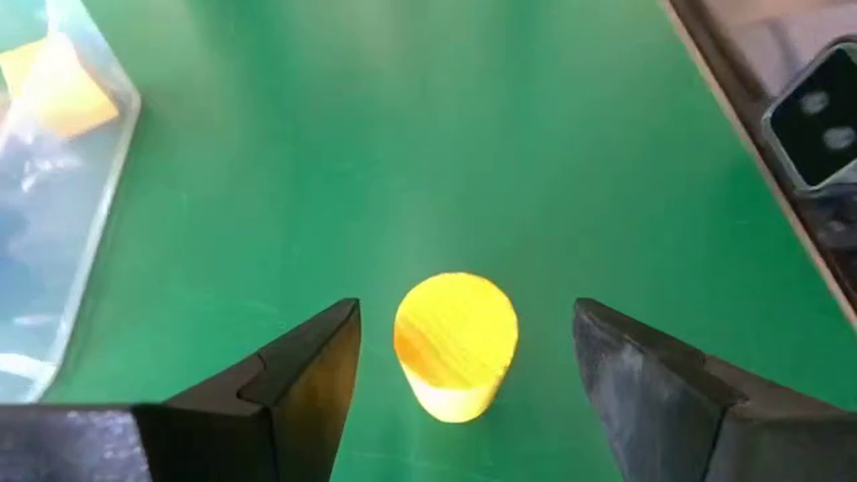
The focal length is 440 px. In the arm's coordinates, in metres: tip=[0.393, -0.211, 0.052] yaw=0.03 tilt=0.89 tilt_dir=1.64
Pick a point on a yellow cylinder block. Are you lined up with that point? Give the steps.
Yellow cylinder block: pixel (455, 344)
Where the gripper would land if it went straight down: (471, 320)
Gap right in the image ≈ -0.004 m
Gap up in the image ≈ -0.010 m
Image right, in the arm's axes = (cos(yaw), sin(yaw)) = (cos(0.03), sin(0.03)) = (1.000, 0.030)
Image up, in the arm's axes = (-sin(yaw), cos(yaw)) = (-0.030, 1.000)
Move = gap right * image right + gap up * image up = -0.004 * (1.000, 0.030) + (-0.010) * (-0.030, 1.000) = (-0.004, -0.010) m
Goal = tip + move = (0.393, -0.211) + (-0.004, -0.010) = (0.389, -0.221) m
Length of the move = sqrt((-0.004)^2 + (-0.010)^2) = 0.011 m
Lined up (within 0.02 m)? 0.011 < 0.02, so yes
